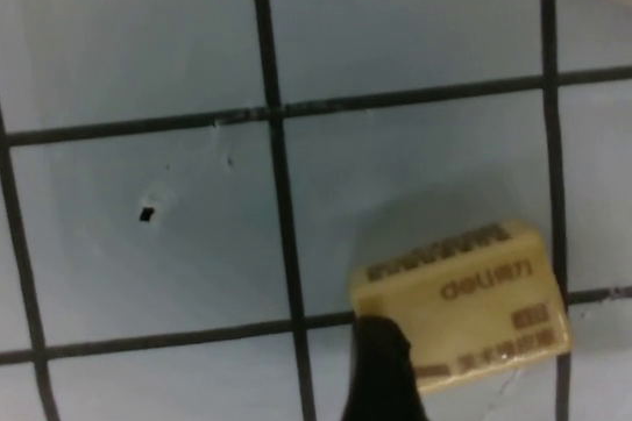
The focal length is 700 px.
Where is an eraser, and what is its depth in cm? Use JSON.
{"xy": [475, 302], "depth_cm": 11.7}
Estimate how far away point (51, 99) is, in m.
0.12
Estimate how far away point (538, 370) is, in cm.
13.2
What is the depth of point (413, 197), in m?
0.13
